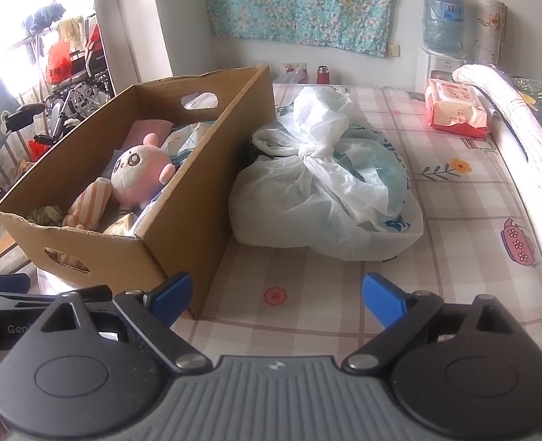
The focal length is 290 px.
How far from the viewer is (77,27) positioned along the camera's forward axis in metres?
2.081

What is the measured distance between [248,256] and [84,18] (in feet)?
11.338

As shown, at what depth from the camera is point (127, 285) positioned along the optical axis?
235 mm

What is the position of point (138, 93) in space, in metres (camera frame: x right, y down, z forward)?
(-0.271, -0.255, 0.513)

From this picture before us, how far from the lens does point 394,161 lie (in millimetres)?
291

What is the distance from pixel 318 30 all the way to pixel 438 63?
0.847 meters

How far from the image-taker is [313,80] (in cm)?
196.6

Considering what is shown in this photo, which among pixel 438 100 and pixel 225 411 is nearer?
pixel 225 411

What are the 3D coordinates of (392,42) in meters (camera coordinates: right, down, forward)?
(0.817, -1.197, 1.589)

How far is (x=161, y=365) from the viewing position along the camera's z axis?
59mm

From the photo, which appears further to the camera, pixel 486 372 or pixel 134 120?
pixel 134 120

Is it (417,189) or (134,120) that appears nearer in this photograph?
(417,189)

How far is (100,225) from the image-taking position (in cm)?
35.1

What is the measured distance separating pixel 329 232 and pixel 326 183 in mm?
46

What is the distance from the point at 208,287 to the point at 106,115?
0.377m

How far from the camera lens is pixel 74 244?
0.704 ft

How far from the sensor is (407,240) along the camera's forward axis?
10.86 inches

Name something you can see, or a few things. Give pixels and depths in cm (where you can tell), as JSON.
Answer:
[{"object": "rolled white blanket", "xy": [526, 133]}, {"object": "brown cardboard box", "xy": [191, 219], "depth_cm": 24.5}, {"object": "red wipes pack", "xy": [456, 106], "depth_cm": 42.4}, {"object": "orange-striped cloth", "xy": [89, 204], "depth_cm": 32.6}, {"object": "water dispenser", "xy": [443, 36]}]
